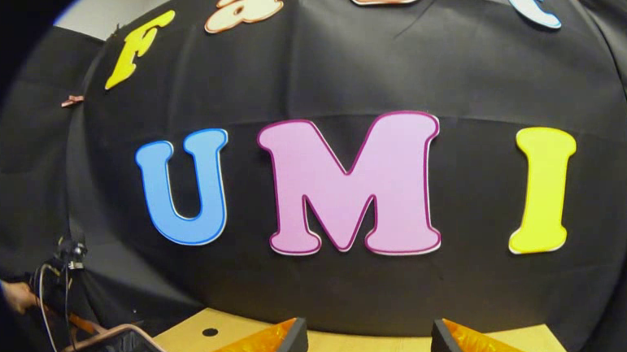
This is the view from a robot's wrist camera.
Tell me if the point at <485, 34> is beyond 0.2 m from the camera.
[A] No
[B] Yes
B
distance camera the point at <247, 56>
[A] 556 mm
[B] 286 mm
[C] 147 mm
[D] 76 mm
A
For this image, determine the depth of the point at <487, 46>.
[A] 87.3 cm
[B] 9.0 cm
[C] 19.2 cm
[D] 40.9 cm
D
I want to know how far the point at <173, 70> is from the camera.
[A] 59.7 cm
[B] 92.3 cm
A
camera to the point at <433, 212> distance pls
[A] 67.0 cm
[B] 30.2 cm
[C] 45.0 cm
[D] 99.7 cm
C
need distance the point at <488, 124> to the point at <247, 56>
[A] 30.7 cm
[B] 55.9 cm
B
